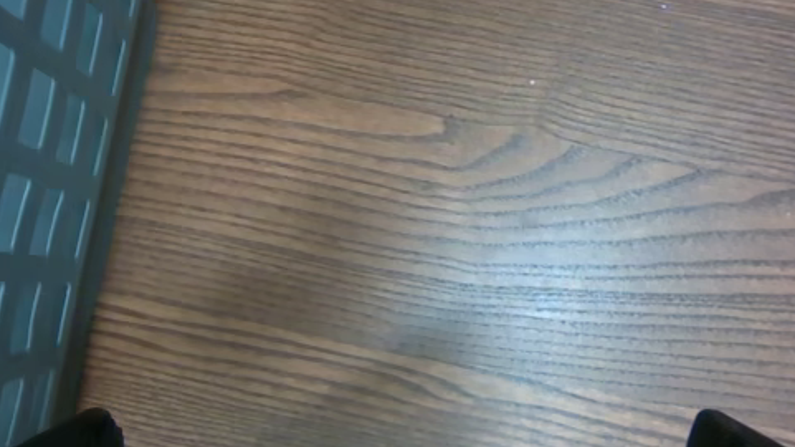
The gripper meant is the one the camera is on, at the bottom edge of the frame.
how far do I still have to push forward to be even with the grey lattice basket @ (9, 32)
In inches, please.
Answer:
4.1 in
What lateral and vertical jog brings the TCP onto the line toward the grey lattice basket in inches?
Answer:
4.6 in left, then 2.4 in up
